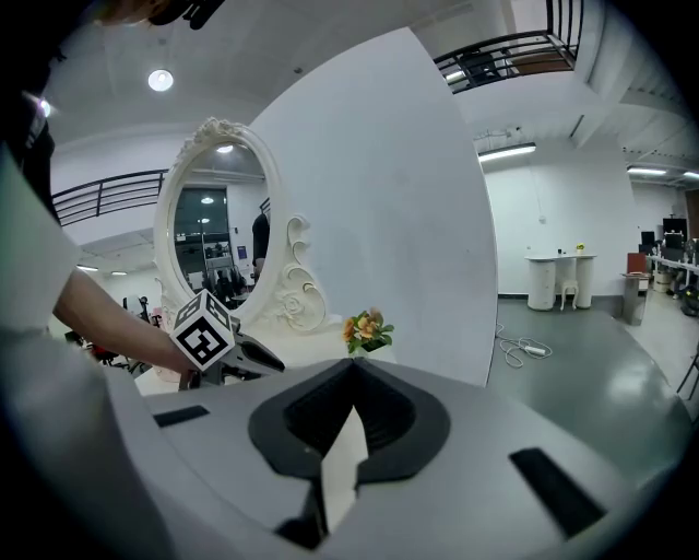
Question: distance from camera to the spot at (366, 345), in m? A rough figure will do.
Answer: 0.37 m, roughly.

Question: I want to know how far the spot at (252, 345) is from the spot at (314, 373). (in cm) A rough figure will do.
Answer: I'd say 26 cm.

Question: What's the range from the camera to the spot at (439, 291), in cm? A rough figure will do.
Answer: Looks like 48 cm.

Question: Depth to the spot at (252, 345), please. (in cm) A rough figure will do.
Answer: The spot at (252, 345) sits about 27 cm away.

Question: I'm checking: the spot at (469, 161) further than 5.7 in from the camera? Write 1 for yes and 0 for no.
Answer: 1

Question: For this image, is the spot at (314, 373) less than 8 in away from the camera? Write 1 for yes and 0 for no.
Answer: 1

